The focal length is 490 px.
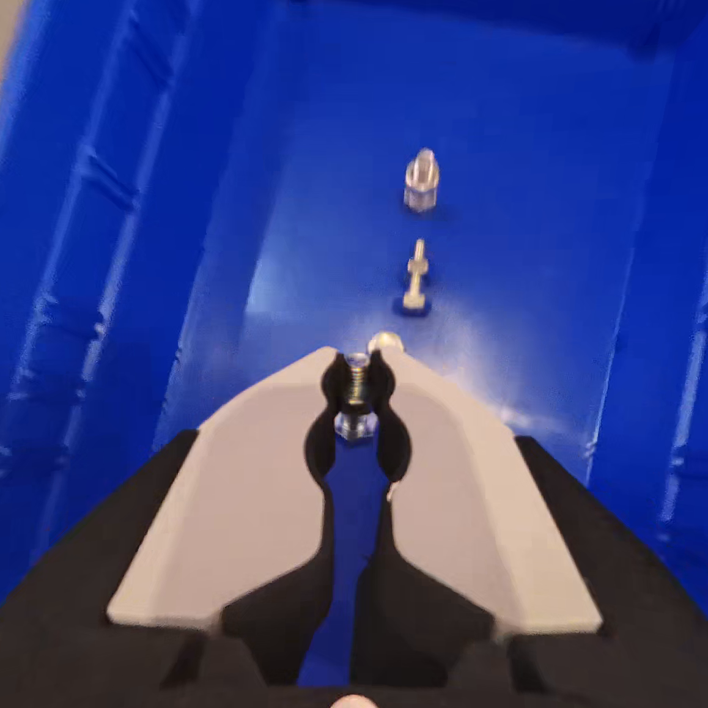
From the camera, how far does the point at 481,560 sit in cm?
6.9

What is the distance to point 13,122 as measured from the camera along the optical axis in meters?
0.130

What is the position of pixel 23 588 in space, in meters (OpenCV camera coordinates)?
(-0.045, 0.032, 0.064)

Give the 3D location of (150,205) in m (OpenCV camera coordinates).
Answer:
(-0.075, -0.052, 0.184)

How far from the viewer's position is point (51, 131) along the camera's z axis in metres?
0.141

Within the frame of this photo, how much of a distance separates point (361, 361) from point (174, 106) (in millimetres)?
126

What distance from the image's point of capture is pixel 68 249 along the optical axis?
5.97 inches

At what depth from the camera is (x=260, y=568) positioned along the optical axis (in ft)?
0.219

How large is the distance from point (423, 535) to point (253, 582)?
1.01 inches

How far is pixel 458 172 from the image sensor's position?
0.732 feet

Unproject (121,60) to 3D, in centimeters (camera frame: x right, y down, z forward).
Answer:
(-7.3, -8.9, 16.1)

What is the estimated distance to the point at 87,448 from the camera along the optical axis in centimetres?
17.1

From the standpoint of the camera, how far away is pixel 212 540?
0.233 ft

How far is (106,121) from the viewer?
15.9cm
